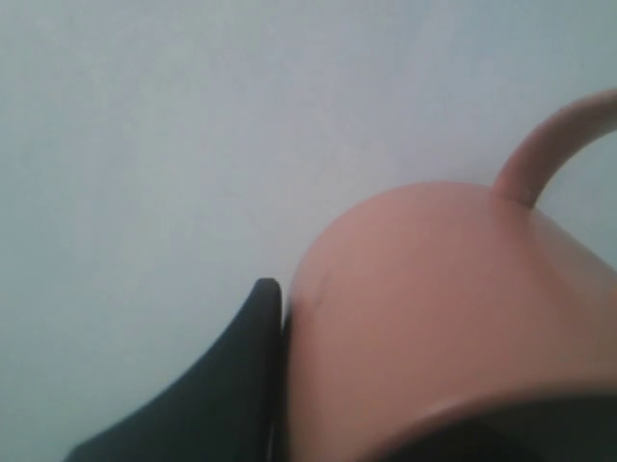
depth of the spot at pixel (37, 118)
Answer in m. Looks like 0.128 metres.
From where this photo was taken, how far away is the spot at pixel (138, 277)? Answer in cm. 13.6 centimetres or so.
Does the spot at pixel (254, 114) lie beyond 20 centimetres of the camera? nope
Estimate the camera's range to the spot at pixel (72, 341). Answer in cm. It's roughly 13.8 centimetres from the lens.
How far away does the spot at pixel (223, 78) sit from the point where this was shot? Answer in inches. It's about 5.1 inches away.
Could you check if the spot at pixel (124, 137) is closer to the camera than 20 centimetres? yep
